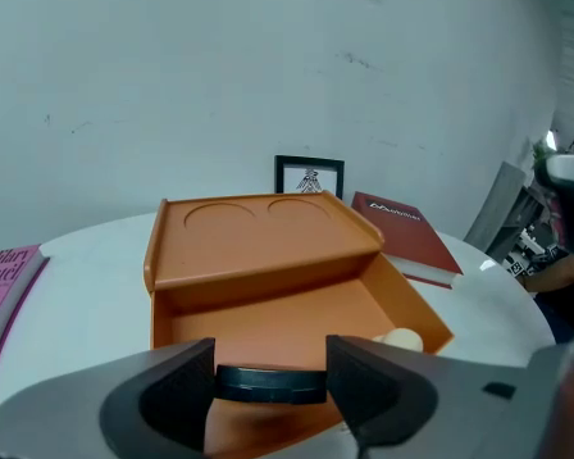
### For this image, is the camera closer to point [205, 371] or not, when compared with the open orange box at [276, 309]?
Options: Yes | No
Yes

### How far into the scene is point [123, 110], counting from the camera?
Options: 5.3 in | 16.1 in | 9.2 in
9.2 in

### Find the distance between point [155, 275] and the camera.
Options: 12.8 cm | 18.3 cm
12.8 cm

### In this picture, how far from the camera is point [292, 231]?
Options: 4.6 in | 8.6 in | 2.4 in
8.6 in

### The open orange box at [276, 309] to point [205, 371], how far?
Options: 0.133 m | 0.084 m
0.133 m

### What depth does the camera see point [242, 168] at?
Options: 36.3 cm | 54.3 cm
36.3 cm

